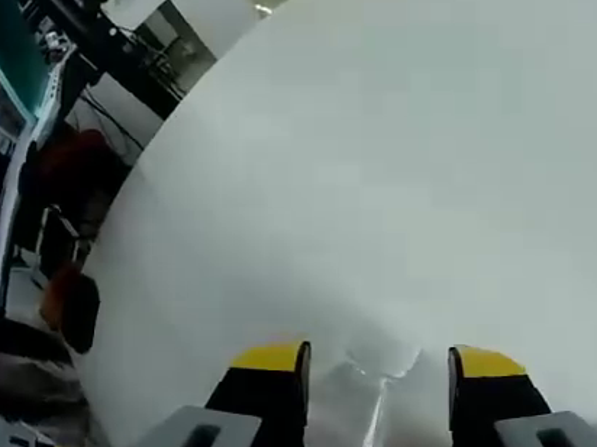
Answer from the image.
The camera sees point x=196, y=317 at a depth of 0.233 meters.
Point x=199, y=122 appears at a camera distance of 0.313 meters.
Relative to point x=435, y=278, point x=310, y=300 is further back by 0.031 meters.
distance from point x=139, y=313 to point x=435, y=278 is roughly 0.269 meters
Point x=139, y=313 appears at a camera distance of 0.267 meters.
